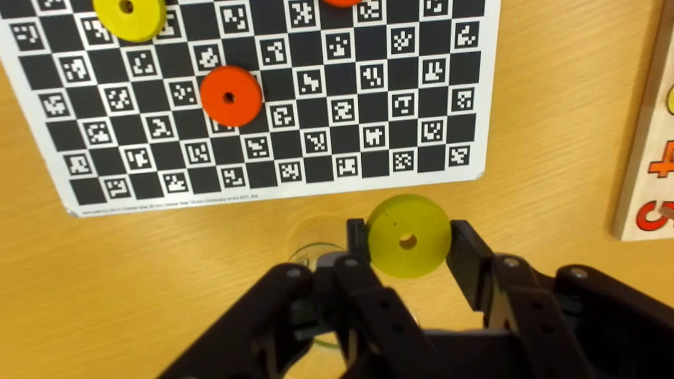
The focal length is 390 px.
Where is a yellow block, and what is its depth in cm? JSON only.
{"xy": [132, 17], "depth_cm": 21.4}
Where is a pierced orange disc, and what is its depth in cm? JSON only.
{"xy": [230, 87], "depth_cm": 23.3}
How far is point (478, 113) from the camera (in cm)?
26.1
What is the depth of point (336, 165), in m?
0.270
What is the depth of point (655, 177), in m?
0.285
